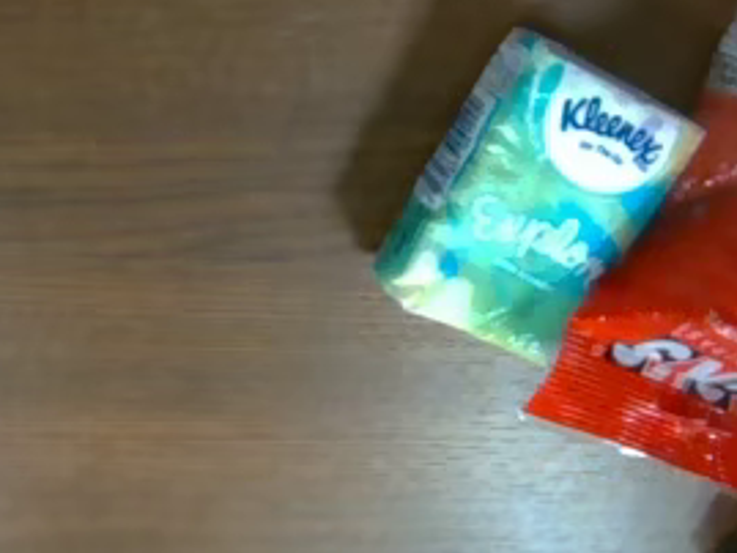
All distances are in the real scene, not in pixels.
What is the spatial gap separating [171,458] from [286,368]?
0.048 m

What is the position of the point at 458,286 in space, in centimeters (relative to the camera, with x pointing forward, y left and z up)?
(23.3, -2.3, -0.2)

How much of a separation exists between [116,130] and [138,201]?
0.020m

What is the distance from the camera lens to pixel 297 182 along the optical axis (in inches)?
9.46

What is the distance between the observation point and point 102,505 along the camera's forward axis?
0.280 m

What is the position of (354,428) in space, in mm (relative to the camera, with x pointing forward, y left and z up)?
(283, 5, -48)

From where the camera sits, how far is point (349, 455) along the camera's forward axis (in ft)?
0.944

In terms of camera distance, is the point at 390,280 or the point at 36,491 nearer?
the point at 390,280

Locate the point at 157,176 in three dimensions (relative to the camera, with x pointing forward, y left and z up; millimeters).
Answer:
(232, 56, 27)

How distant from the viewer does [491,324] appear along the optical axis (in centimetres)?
23.8

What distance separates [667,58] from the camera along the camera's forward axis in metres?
0.244

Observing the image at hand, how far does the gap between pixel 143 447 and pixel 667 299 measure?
0.516 ft

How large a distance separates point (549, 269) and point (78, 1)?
0.441ft

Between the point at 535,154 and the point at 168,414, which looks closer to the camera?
the point at 535,154

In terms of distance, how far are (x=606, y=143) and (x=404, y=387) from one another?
10.0 centimetres

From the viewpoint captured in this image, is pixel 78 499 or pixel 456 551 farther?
pixel 456 551

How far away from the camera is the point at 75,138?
22.3 centimetres

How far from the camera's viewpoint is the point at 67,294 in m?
0.243

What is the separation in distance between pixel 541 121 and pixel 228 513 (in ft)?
0.530

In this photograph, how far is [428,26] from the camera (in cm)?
22.8

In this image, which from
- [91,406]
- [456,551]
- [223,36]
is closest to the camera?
[223,36]

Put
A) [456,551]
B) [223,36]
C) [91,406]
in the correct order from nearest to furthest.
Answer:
1. [223,36]
2. [91,406]
3. [456,551]

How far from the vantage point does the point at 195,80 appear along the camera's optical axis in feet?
0.729
